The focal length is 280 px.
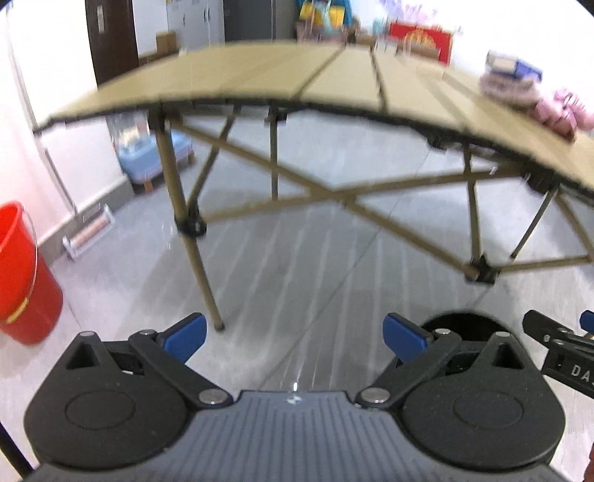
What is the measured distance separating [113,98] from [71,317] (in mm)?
648

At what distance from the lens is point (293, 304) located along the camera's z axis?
2.052 ft

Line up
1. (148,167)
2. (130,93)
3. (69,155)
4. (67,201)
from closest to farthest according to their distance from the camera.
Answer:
(130,93) < (69,155) < (67,201) < (148,167)

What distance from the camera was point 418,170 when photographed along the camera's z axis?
1.07m

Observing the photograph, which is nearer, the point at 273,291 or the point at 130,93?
the point at 130,93

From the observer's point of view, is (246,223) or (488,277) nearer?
(488,277)

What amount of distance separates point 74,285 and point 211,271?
0.45 metres

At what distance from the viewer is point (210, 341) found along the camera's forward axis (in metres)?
0.56

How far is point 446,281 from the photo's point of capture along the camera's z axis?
67.1cm

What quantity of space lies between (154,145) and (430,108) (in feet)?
3.17

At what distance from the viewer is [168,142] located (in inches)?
10.32

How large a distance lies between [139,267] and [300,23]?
6.761ft

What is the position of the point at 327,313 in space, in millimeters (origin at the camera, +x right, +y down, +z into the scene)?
(69, 149, 613)

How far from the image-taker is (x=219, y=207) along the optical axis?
33.85 inches

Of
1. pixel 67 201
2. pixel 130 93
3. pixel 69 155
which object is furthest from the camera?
pixel 67 201

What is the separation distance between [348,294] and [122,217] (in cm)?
78.9

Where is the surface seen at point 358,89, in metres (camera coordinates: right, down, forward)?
(0.048, -0.123, 0.186)

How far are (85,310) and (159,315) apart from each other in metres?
0.25

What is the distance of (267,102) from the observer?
16.7 centimetres

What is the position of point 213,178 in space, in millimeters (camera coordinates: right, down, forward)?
(-309, -256, 979)

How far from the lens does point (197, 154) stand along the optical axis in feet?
3.65

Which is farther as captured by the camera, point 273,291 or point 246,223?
point 246,223

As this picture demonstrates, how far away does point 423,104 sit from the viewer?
0.566ft
